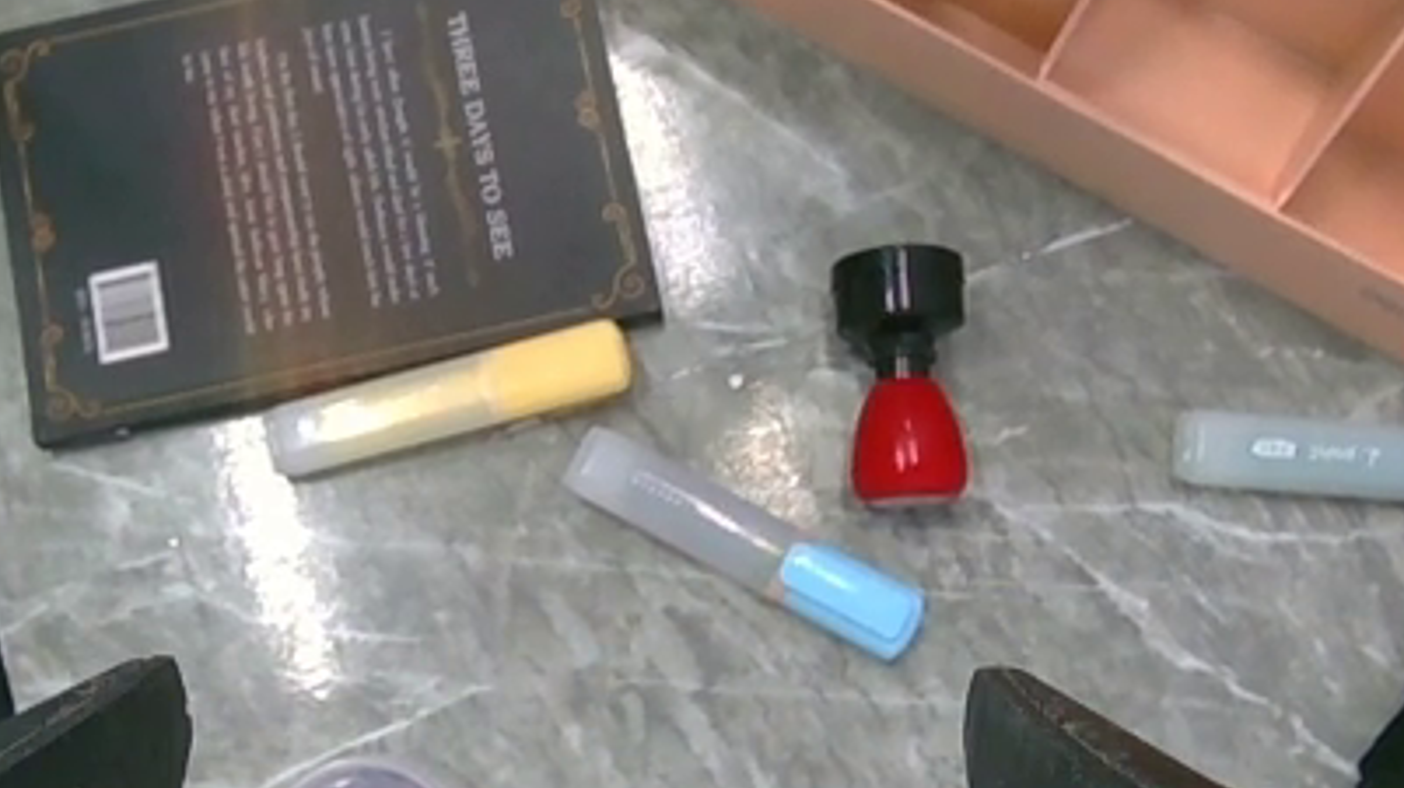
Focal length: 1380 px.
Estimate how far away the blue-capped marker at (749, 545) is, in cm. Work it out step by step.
True span ~ 11.8 cm
Endpoints: (579, 455), (916, 633)
Apparent span = sqrt((916 - 579)**2 + (633 - 455)**2) = 381 px
Depth = focal length * true span / apparent span = 1380 * 11.8 / 381 = 42.7 cm
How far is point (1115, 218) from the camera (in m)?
0.450
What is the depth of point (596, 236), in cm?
44.8
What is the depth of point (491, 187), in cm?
45.2
